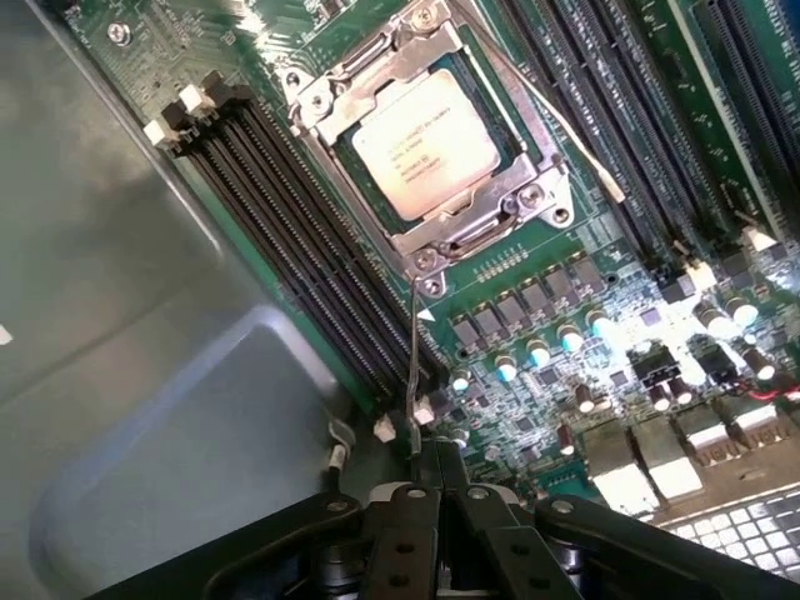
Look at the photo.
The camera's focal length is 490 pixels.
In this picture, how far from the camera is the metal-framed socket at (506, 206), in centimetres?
18.2
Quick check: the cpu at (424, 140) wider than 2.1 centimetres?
yes
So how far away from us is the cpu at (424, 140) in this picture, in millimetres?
173
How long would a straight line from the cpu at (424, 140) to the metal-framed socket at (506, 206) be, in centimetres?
3.9
